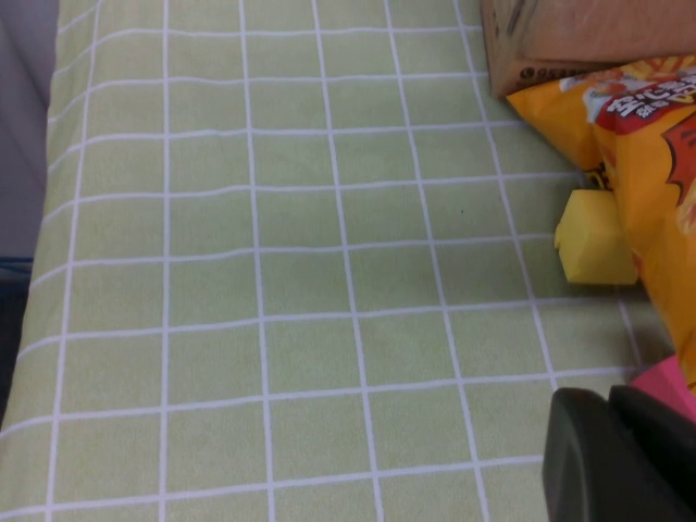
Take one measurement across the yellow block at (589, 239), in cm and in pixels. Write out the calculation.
Actual size: about 5.2 cm
Edges: (574, 190), (604, 284)
Size in pixels = sqrt((604 - 574)^2 + (284 - 190)^2) = 99 px
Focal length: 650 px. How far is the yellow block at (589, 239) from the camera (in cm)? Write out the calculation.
Distance from the camera = focal length * actual size / size in pixels = 650 * 5.2 / 99 = 34.1 cm
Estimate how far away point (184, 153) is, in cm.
38.7
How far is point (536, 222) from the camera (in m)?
0.381
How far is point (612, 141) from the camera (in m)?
0.319
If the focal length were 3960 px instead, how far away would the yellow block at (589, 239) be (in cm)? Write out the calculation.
Distance from the camera = focal length * actual size / size in pixels = 3960 * 5.2 / 99 = 208.0 cm
